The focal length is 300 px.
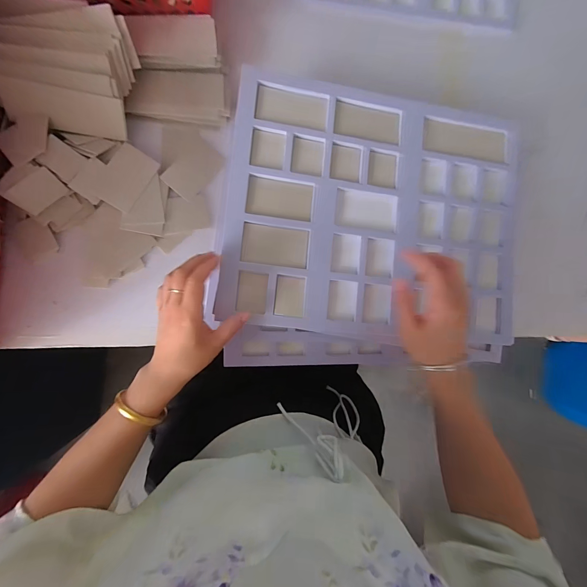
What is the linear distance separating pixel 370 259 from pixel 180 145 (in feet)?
1.092

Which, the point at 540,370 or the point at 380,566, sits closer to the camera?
the point at 380,566

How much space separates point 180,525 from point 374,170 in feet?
1.513

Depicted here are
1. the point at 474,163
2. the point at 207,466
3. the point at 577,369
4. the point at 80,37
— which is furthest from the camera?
the point at 577,369

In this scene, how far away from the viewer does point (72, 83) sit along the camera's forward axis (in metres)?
0.376

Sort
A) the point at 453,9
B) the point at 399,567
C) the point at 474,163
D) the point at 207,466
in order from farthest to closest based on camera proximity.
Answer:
the point at 453,9
the point at 474,163
the point at 207,466
the point at 399,567

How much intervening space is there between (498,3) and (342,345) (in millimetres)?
672

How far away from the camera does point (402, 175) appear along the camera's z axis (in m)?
0.435

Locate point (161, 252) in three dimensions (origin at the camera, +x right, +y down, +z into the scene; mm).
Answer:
(-197, -61, 445)

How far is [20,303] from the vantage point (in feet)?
1.356

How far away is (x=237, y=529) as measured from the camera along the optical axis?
0.787 feet

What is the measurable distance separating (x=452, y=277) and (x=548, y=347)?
4.530ft

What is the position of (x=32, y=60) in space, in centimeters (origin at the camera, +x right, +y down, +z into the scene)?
(-31.0, -27.7, 35.6)

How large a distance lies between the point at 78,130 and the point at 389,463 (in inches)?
28.40

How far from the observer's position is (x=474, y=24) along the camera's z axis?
20.92 inches

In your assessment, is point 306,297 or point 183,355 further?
point 306,297

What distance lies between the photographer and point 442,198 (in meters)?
0.440

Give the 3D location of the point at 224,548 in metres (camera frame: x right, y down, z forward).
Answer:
(-0.052, 0.191, 0.223)

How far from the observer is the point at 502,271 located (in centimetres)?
45.6

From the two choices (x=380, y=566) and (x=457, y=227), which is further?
(x=457, y=227)

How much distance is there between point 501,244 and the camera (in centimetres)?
45.4

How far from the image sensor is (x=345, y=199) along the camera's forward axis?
16.75 inches

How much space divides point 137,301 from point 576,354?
5.006 feet
